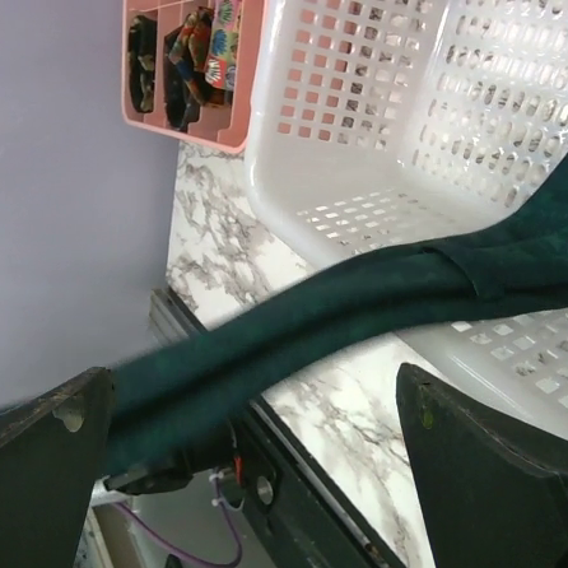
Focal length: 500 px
How far left or right should I steer the arm to line up with the basket at [372, 113] in millimetres?
73 mm to the right
Say the depth of the basket at [372, 113]. (Unit: millimetres)
~327 mm
